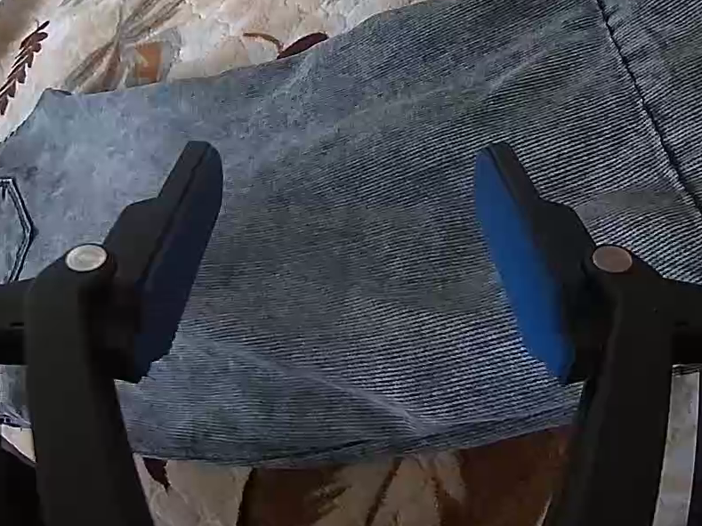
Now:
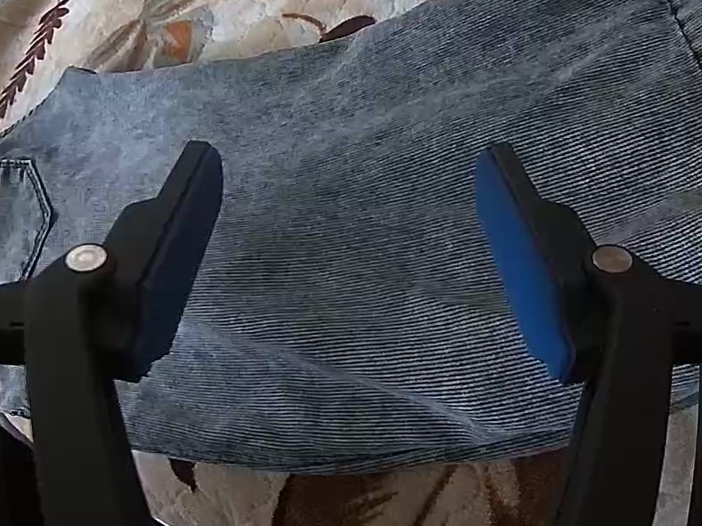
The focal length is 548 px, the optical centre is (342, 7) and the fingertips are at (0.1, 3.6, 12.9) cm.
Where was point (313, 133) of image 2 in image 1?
[268, 145]
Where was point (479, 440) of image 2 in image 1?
[418, 431]
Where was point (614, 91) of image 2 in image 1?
[544, 97]
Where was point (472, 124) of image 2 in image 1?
[409, 132]
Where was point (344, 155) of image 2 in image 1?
[294, 165]
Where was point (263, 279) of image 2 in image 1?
[221, 283]
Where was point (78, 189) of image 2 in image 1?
[56, 205]
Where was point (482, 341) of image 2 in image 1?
[412, 335]
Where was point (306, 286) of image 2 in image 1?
[259, 287]
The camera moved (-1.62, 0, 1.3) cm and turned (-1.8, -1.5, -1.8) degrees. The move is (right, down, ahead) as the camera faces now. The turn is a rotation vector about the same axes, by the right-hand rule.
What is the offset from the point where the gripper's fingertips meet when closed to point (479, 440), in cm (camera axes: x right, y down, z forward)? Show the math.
In image 1: (418, 431)
Lens distortion: too large to triangulate
Estimated depth ≈ 11.3 cm
Right of the camera ≈ 3.8 cm
Down from the camera ≈ 12.0 cm
Offset = (right, down, depth) - fingertips = (3.8, 12.0, 11.3) - (0.1, 3.6, 12.9) = (3.7, 8.4, -1.6) cm
Between the fingers? no
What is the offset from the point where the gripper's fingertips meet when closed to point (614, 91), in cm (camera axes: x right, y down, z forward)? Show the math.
In image 1: (544, 97)
Lens distortion: too large to triangulate
Estimated depth ≈ 15.9 cm
Right of the camera ≈ 8.7 cm
Down from the camera ≈ 2.7 cm
Offset = (right, down, depth) - fingertips = (8.7, 2.7, 15.9) - (0.1, 3.6, 12.9) = (8.6, -0.9, 3.0) cm
Between the fingers? no
